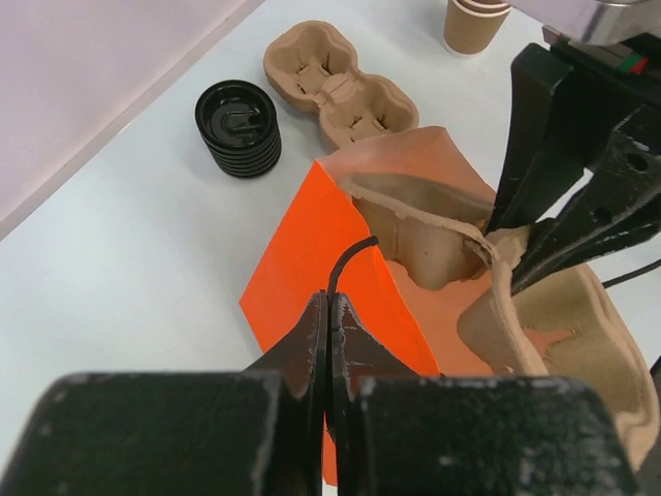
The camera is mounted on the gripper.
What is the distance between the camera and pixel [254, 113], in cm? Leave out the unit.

47.6

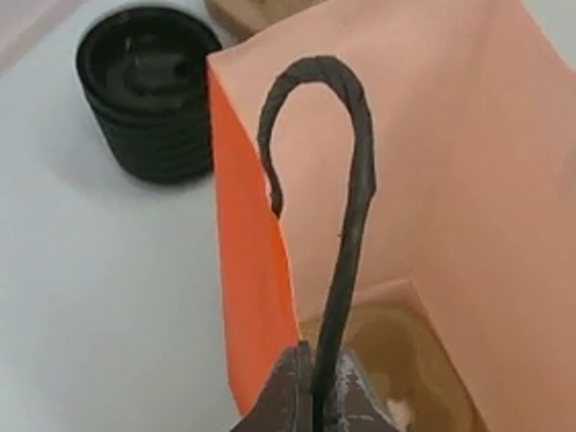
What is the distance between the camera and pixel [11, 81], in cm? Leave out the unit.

63.2

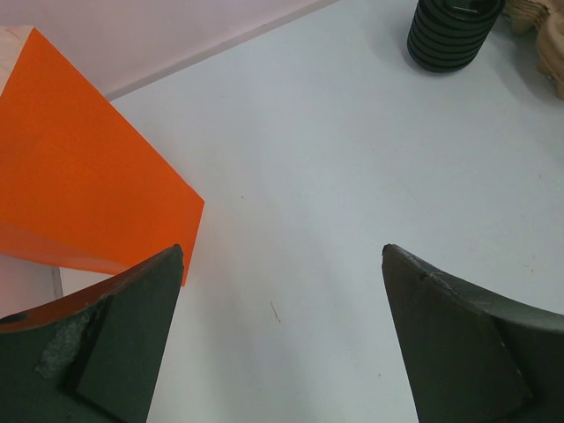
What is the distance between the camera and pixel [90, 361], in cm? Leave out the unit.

8.0

